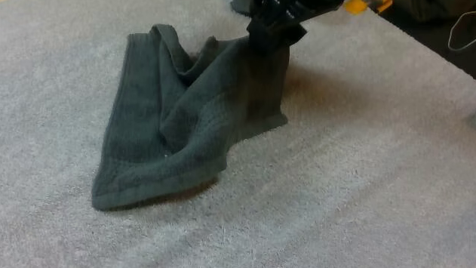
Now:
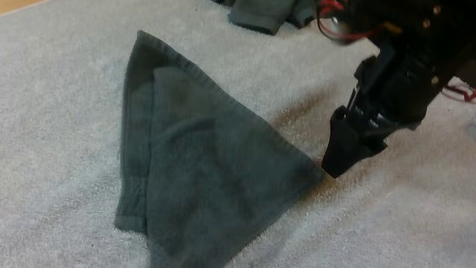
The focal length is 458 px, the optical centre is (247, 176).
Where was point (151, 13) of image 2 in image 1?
[153, 0]
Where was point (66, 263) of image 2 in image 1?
[66, 250]
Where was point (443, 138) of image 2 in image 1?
[446, 130]
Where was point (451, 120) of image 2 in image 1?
[454, 111]
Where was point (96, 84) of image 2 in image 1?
[97, 71]
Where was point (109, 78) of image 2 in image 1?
[110, 65]
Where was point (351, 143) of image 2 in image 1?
moved
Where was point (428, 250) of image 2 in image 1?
[429, 241]
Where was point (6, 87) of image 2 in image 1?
[6, 73]
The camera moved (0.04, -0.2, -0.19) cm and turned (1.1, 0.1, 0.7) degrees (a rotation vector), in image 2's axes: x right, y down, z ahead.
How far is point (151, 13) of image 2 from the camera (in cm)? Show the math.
Match in image 1: (153, 0)
Lens distortion: small
Without the rotation = (153, 0) rotated by (-1.1, -0.1, -0.7) degrees = (151, 11)
Disparity in y = 11 - 13 = -2 px, too small to triangulate
Depth by eye ≈ 63.1 cm
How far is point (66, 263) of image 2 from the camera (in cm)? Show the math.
Match in image 1: (66, 250)
Lens distortion: small
Without the rotation = (66, 250) rotated by (-1.1, -0.1, -0.7) degrees = (65, 261)
Disparity in y = 261 - 263 = -2 px, too small to triangulate
Depth by eye ≈ 40.2 cm
